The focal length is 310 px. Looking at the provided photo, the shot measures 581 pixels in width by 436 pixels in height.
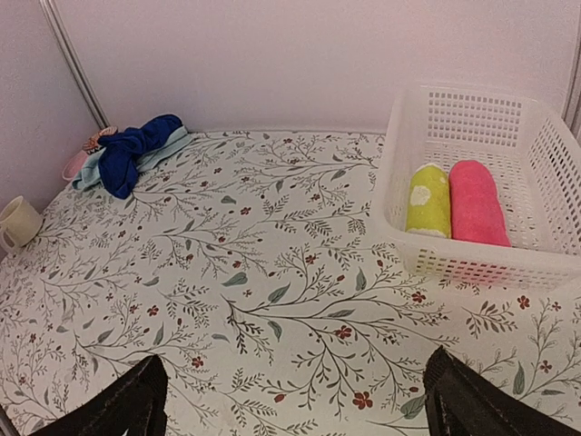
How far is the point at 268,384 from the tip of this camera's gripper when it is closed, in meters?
0.22

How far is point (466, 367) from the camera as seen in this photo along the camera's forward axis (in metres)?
0.07

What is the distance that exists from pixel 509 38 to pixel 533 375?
1.534ft

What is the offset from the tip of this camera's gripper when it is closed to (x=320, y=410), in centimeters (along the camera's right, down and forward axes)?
(2.5, 12.8, 15.5)

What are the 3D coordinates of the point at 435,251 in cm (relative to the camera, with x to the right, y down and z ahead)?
(11.5, 2.8, 23.0)

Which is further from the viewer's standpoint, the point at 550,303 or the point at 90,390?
the point at 90,390

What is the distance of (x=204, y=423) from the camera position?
253 millimetres

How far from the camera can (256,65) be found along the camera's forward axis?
0.56m

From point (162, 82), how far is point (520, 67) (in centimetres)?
75.0

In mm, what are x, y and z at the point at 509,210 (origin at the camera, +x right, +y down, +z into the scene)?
(301, -8, 355)

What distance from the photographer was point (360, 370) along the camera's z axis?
26.9cm

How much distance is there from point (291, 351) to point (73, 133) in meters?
0.90

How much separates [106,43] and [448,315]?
2.991ft

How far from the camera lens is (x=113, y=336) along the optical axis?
0.34 meters

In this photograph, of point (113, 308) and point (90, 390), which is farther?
point (113, 308)

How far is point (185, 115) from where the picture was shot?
716 millimetres

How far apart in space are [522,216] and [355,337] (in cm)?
28.2

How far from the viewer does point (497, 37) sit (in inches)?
13.99

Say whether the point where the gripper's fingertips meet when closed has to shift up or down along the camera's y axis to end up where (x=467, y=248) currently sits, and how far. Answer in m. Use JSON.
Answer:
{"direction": "up", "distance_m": 0.026}

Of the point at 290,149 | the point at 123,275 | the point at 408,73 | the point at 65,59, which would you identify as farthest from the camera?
the point at 65,59

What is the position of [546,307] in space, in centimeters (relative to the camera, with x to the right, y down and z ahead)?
(28.4, 10.3, 25.4)

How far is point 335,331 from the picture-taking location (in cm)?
30.4

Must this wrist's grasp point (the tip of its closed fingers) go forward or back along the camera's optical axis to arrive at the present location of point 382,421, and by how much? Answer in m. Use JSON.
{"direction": "forward", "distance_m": 0.136}

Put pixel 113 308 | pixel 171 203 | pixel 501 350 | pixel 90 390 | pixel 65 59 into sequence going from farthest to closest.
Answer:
1. pixel 65 59
2. pixel 171 203
3. pixel 113 308
4. pixel 90 390
5. pixel 501 350

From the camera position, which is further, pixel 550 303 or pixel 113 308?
pixel 113 308

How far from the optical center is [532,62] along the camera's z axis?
1.156ft

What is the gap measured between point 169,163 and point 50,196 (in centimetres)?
45.2
